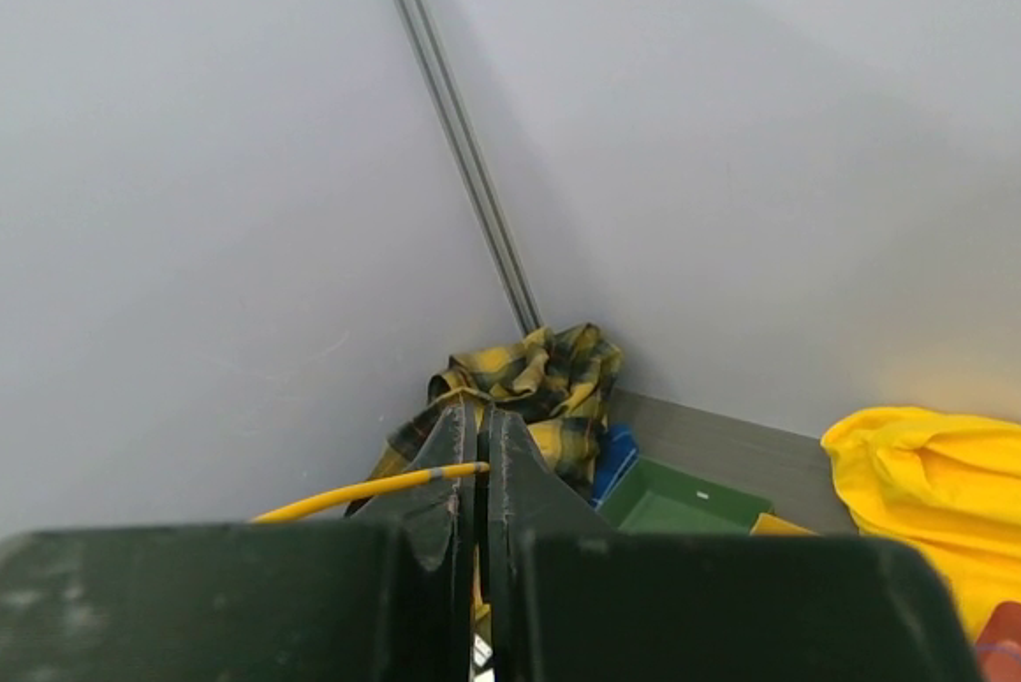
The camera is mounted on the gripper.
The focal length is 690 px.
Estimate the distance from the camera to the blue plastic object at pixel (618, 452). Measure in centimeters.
93.2 cm
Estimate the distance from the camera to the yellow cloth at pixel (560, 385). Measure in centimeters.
95.8 cm
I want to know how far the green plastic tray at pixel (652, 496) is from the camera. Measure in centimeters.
90.3 cm
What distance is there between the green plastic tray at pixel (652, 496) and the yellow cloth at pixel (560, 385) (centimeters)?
19.1 cm
